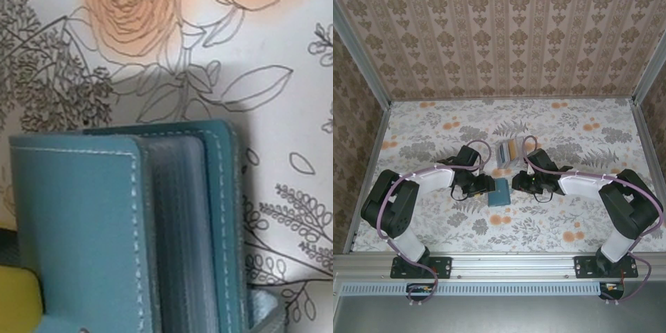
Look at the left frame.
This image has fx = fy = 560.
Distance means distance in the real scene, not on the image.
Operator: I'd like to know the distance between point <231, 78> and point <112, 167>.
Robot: My estimate is 3.5 centimetres.
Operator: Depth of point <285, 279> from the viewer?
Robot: It's 12.5 centimetres away.
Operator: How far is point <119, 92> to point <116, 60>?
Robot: Around 0.9 centimetres, point to point.
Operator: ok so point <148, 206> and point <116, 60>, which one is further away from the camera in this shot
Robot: That's point <116, 60>.
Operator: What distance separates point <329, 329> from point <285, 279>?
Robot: It's about 1.5 centimetres.
